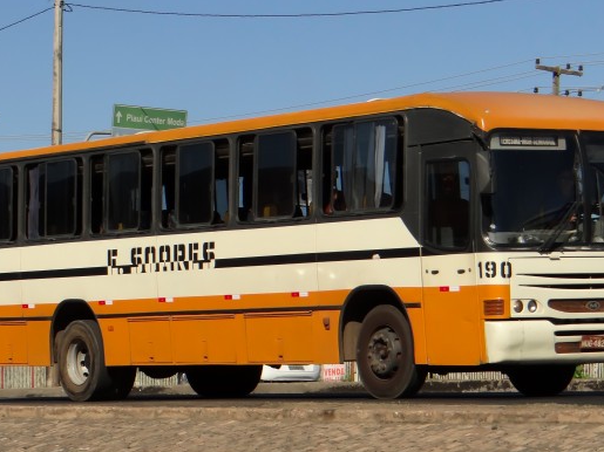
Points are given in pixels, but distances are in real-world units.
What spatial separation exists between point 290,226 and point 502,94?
115 inches

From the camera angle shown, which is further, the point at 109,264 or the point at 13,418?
the point at 109,264

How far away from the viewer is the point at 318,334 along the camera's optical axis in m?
20.1

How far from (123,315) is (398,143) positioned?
17.9 ft

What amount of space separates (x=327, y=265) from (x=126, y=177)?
14.0 ft

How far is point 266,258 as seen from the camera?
20738mm

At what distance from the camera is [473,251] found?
59.5 ft

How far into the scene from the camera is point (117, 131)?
38763mm

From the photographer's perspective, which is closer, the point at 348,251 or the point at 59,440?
the point at 59,440

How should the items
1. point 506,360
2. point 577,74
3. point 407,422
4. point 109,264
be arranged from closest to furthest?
point 407,422 → point 506,360 → point 109,264 → point 577,74

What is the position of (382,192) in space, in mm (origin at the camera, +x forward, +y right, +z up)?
(19245, 863, 356)

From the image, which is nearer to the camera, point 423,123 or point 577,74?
point 423,123

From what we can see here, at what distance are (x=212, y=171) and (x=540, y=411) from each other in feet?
28.1

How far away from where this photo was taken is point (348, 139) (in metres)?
19.8

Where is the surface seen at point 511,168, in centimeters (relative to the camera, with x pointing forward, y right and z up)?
(1830, 213, 59)

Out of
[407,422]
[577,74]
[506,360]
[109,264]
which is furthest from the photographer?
[577,74]

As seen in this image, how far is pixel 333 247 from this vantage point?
19.8 meters

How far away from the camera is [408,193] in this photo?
62.0 ft

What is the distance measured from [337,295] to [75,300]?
5.05 meters

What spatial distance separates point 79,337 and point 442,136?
6961 mm

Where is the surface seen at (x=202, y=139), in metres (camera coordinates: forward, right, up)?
(22.00, -1.21, 1.05)

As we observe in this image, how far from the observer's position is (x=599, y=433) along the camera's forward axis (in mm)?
12784

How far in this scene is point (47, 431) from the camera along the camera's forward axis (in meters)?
17.0
